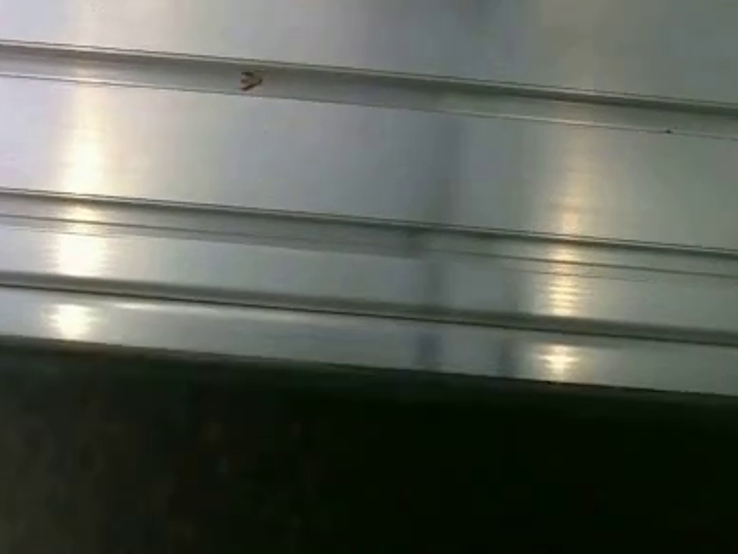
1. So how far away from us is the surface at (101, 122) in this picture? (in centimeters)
20.2 centimeters
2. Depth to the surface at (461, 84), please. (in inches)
8.4 inches
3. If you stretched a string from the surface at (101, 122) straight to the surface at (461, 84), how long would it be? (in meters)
0.099 meters
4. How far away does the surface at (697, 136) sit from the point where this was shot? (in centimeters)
22.1 centimeters
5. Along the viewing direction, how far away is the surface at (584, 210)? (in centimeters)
21.5 centimeters
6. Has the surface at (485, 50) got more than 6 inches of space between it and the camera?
yes
